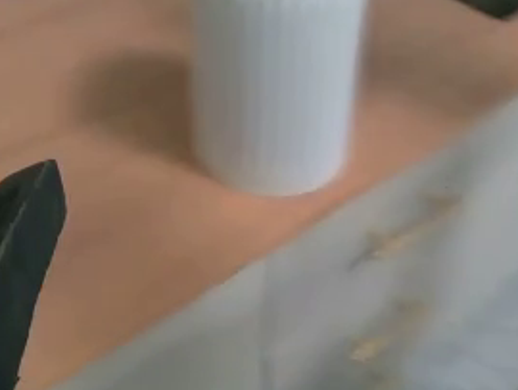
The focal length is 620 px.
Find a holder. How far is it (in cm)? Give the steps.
Location: (279, 47)
Edges: (194, 55), (359, 55)
Size in the image = 359 - 194 = 165 px
Real size: about 13.4 cm
Depth = focal length * real size / size in the image = 620 * 13.4 / 165 = 50.4 cm
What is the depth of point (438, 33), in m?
0.799
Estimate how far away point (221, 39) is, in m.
0.479
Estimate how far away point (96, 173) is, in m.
0.593
